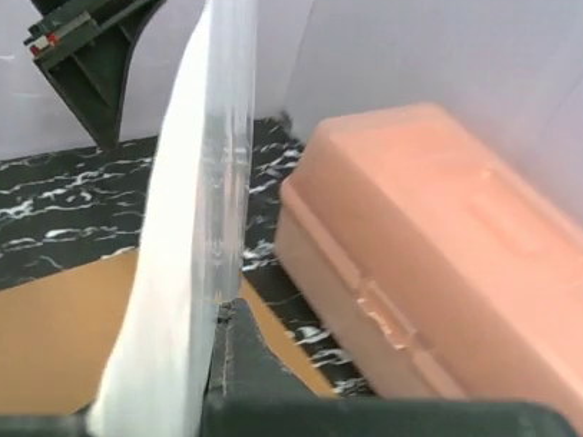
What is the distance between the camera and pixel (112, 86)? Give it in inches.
It's about 16.9 inches away.
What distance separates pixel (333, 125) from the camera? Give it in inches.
I'd say 26.4 inches.
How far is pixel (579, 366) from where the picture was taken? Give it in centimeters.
About 50.9 centimeters.
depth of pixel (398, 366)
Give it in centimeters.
Its depth is about 63.7 centimeters.
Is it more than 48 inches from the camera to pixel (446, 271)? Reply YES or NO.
NO
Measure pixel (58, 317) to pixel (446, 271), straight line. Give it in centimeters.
They're about 39.7 centimeters apart.
